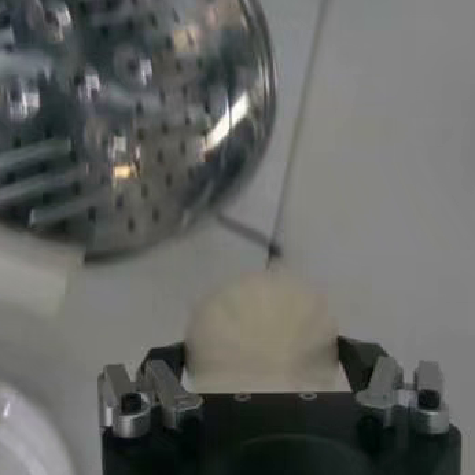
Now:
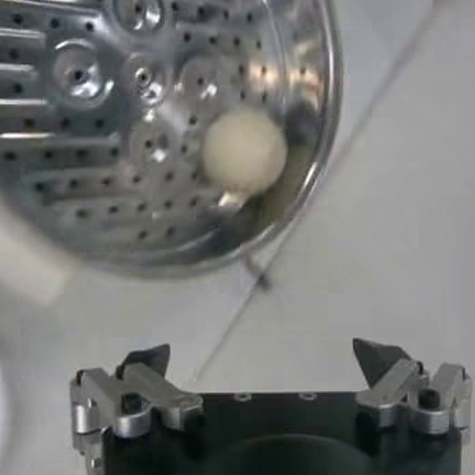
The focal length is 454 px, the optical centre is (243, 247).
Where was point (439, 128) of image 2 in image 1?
[382, 46]
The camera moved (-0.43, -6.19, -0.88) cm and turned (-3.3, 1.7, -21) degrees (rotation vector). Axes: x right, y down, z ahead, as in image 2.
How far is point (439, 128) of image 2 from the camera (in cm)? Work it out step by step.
Same point in image 1: (382, 46)
Lens distortion: small
Without the rotation = (382, 46) rotated by (3.3, -1.7, 21) degrees = (439, 79)
Shift in y = 79 - 128 = -49 px
Pixels from centre = 79 - 247 = -168 px
Depth = (focal length · move down - pixels from centre · move ahead) / shift = (454 · (-6.19) - (-168) · (-0.88)) / (-49) = (-2810.26 - 147.84) / (-49) = -2958.1 / (-49) = 60.4 cm
